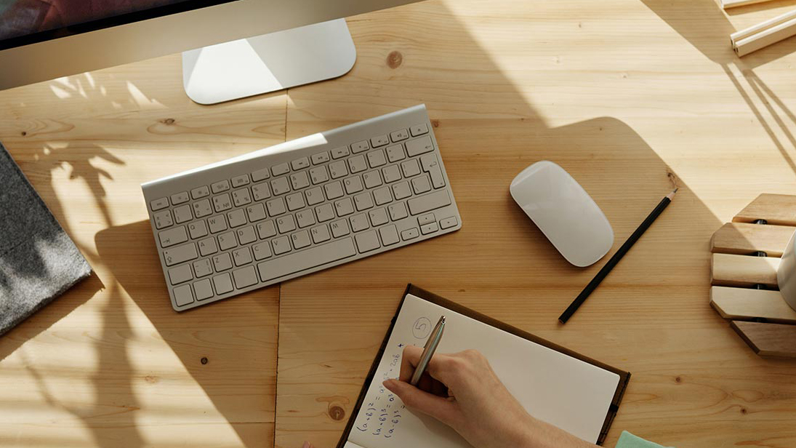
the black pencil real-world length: 6.5 inches
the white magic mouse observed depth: 33.3 inches
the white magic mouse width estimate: 2.1 inches
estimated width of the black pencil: 0.3 inches
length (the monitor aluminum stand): 6.9 inches
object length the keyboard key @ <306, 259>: 3.6 inches
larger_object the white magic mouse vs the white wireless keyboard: The white wireless keyboard
